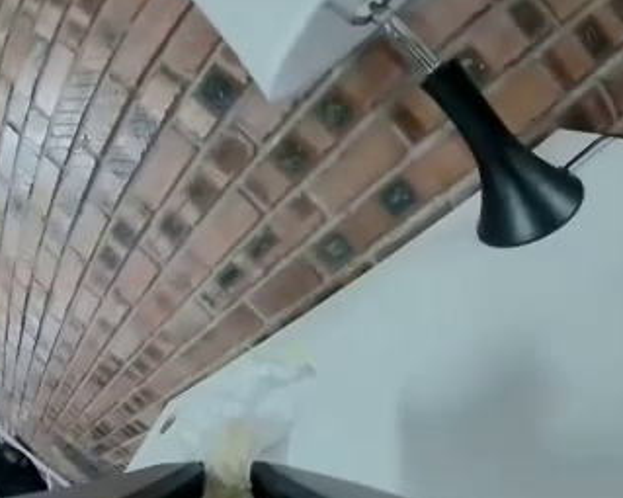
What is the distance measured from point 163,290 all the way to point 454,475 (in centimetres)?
46.6

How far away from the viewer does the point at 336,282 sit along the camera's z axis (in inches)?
16.18

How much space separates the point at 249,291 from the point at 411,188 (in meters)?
0.259

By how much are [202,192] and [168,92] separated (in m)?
0.137

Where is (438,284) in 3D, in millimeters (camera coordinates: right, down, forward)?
(112, 27, 262)

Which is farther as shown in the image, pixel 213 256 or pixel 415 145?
pixel 213 256

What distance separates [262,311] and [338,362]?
0.205 metres

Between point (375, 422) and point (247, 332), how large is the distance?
1.061ft

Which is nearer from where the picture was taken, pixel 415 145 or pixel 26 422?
pixel 415 145

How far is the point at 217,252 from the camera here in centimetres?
41.5

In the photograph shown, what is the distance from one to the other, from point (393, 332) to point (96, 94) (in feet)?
1.576

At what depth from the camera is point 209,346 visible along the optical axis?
483 millimetres

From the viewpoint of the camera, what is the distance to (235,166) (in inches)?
14.55

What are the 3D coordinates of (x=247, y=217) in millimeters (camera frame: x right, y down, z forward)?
(-84, -43, 392)

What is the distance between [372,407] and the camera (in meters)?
0.192

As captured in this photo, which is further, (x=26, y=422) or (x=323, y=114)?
(x=26, y=422)

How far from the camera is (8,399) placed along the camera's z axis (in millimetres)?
796

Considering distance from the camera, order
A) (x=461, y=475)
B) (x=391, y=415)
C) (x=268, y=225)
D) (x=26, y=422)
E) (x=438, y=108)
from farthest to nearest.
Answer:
(x=26, y=422) > (x=268, y=225) > (x=438, y=108) > (x=391, y=415) > (x=461, y=475)

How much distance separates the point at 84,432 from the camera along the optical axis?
0.739 metres

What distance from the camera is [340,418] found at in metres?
0.199

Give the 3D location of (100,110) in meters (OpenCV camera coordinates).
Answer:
(-0.283, -0.218, 0.349)

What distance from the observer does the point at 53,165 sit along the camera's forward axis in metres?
0.382

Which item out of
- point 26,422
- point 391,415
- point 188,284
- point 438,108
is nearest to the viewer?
point 391,415
